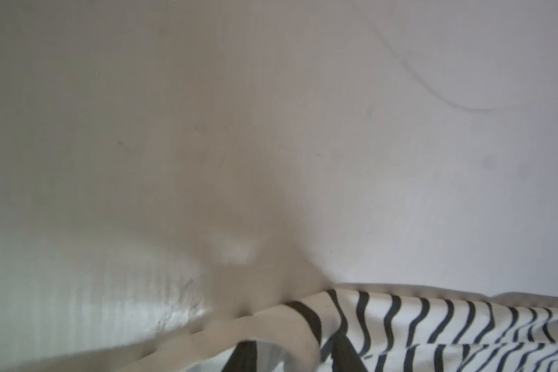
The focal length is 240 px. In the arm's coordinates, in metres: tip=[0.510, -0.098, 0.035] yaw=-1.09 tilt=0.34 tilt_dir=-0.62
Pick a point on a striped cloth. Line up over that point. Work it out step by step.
Striped cloth: pixel (466, 363)
Spot straight below the gripper: (293, 352)
Gap right in the image ≈ 0.125 m
Gap up in the image ≈ -0.061 m
Image right, in the arm's axes = (cos(yaw), sin(yaw)) = (cos(-1.09), sin(-1.09)) = (0.462, -0.887)
Image up, in the arm's axes = (-sin(yaw), cos(yaw)) = (0.887, 0.462)
Move = gap right * image right + gap up * image up = 0.125 * (0.462, -0.887) + (-0.061) * (0.887, 0.462) = (0.004, -0.139) m
New position = tip + move = (0.510, -0.098) + (0.004, -0.139) = (0.514, -0.237) m
Length of the move = sqrt(0.004^2 + (-0.139)^2) = 0.139 m
Lined up before the move (within 0.02 m)? 0.139 >= 0.02, so no
